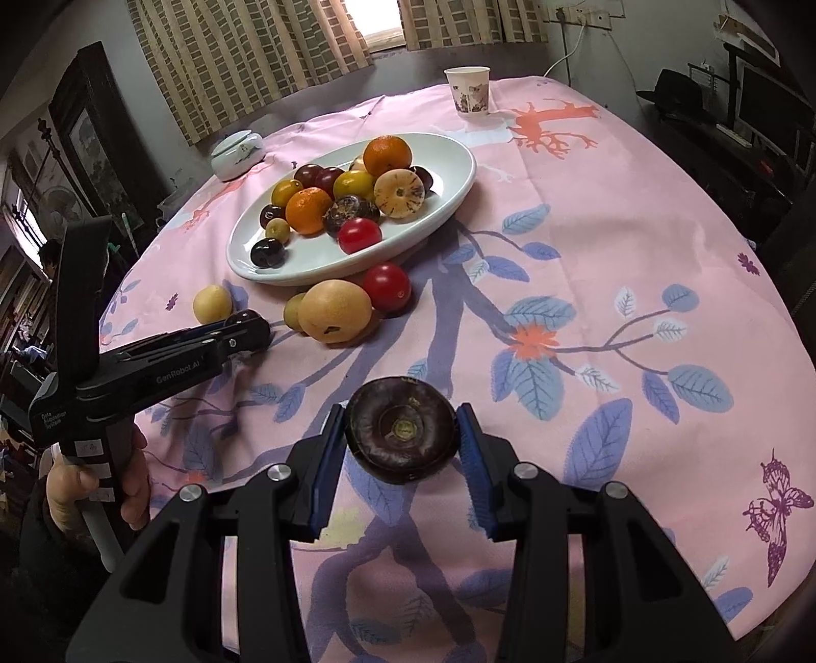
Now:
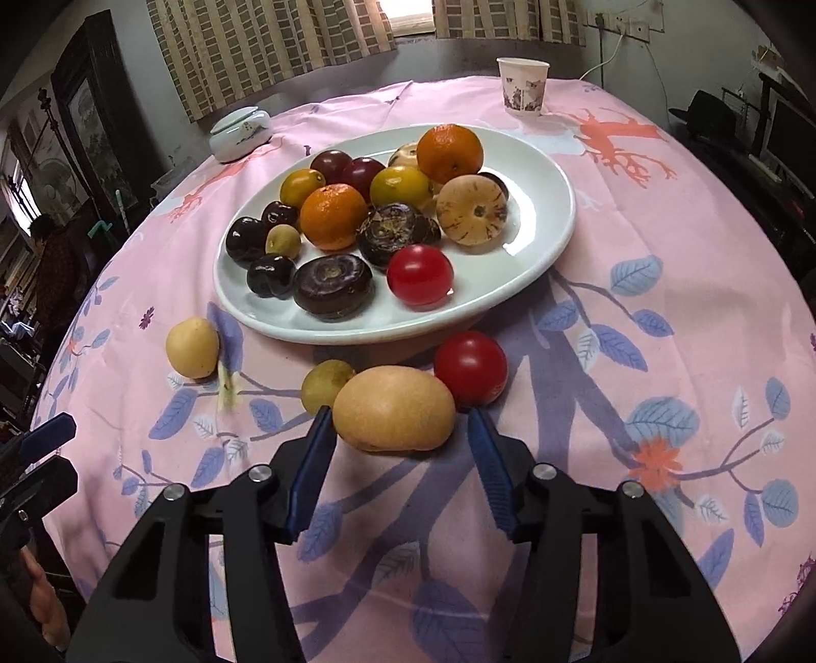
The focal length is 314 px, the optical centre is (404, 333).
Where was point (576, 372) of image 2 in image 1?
[465, 285]
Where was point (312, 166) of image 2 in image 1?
[295, 177]
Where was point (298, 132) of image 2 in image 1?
[287, 150]
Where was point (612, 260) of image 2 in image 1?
[508, 212]
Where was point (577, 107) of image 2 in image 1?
[523, 101]
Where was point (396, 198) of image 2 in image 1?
[348, 192]
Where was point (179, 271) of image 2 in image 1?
[197, 266]
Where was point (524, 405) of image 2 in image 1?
[427, 309]
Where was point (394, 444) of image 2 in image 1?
[329, 319]
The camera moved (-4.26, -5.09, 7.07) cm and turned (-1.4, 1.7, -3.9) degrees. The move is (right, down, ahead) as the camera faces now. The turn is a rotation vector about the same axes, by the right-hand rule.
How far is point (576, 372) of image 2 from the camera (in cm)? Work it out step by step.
Same point in image 1: (465, 285)
Lens distortion: too large to triangulate
Estimated depth ~ 12.9 cm
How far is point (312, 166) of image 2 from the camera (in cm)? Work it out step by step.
Same point in image 1: (295, 177)
Lens distortion: too large to triangulate
Estimated depth ~ 23.6 cm
